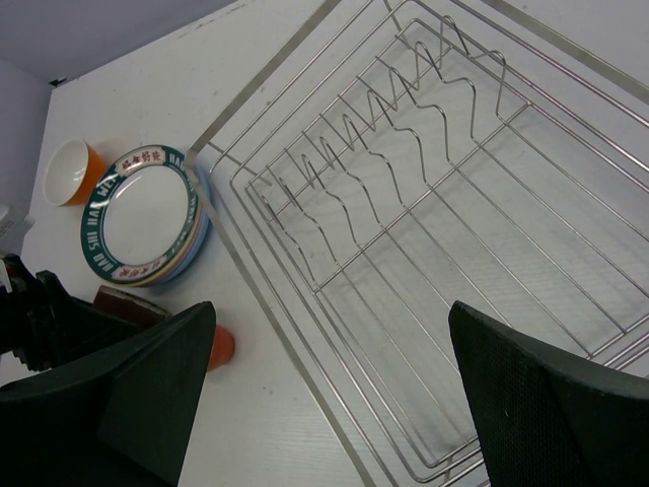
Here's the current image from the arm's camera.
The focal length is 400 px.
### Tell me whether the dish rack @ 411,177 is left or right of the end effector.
right

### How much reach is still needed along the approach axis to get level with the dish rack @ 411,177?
around 245 millimeters

